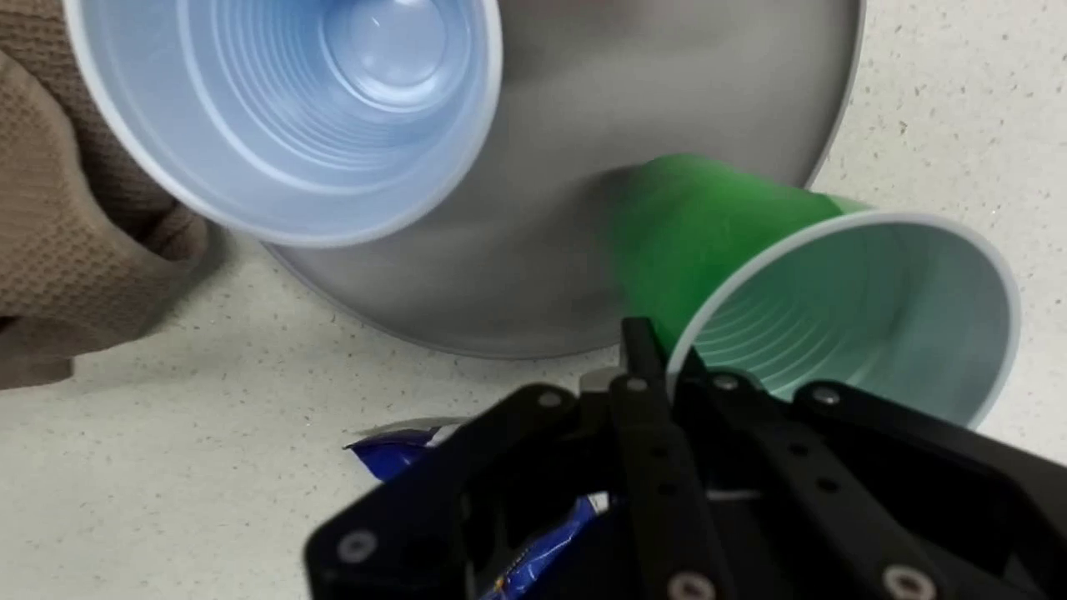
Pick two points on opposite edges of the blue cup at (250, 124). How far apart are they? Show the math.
Actual size ~ 8.5 cm
Opposite edges: (108, 124), (491, 124)
Apparent size = 491 - 108 = 383 px
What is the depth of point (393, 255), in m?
0.277
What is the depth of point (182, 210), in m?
0.261
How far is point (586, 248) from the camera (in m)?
0.281
